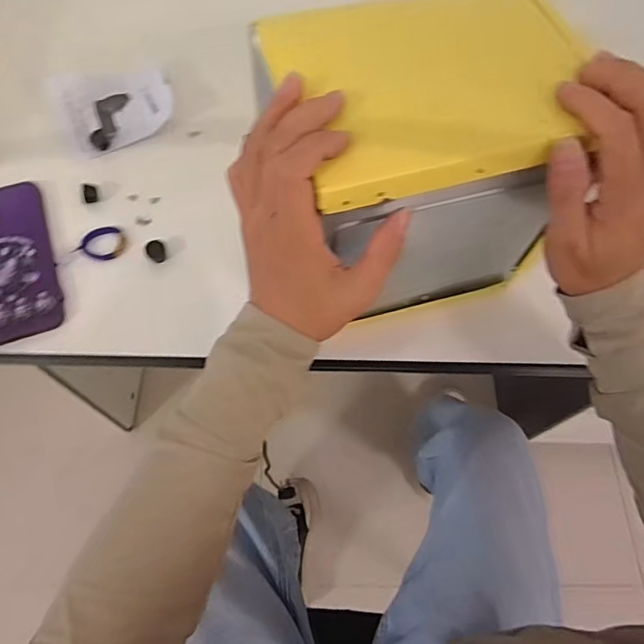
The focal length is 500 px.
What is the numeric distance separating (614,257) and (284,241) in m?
0.195

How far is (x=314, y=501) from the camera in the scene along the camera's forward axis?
107.0cm

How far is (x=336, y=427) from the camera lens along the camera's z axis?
1157 mm

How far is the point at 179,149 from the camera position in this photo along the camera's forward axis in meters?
0.520

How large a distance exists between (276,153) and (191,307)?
0.215 meters

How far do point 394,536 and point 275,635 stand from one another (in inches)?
23.42

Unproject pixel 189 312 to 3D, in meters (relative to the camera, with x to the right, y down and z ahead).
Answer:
(-0.116, -0.008, 0.440)

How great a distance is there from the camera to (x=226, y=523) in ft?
0.991

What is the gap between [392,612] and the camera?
0.583 metres

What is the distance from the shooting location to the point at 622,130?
0.898ft

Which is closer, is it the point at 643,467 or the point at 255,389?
the point at 255,389

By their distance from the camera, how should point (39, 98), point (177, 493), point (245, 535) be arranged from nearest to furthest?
point (177, 493) → point (39, 98) → point (245, 535)

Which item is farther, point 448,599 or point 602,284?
point 448,599

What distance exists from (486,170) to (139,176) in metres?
0.356

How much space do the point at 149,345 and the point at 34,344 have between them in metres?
0.093

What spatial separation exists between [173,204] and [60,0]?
1.064 feet

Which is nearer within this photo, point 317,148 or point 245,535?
point 317,148

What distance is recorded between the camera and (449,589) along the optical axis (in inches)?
21.55

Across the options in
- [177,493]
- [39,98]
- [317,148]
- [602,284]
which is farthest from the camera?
[39,98]

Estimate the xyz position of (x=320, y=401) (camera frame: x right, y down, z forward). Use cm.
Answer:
(-0.4, 18.3, 115.8)

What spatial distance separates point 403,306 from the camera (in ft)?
1.434

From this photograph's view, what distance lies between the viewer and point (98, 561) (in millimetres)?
260

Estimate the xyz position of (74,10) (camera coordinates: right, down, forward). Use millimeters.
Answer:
(-296, -372, 597)
